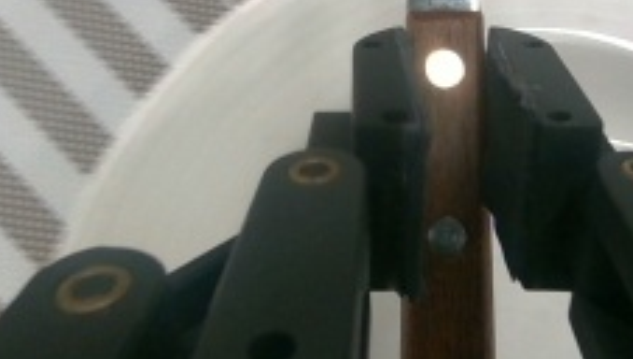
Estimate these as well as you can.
- At what distance from the camera does the spot at <609, 194> appear (inches)? Format: JSON
- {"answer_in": 2.8}
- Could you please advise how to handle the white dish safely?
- Gently, keeping it level.
- Where along the depth axis is the wooden-handled utensil near <446, 225>, counting from the camera (inches)? Format: JSON
- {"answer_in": 3.8}
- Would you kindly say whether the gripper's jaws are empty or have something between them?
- Something is between them.
- How far away does the spot at <603, 220> sit from the point where this was shot (inches)? Format: JSON
- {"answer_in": 2.9}
- Can you tell me whether the spot at <460, 245> or the spot at <99, 150> is closer to the camera? Format: JSON
- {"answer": "spot at <460, 245>"}
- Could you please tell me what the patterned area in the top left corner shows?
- A striped grey and white surface.
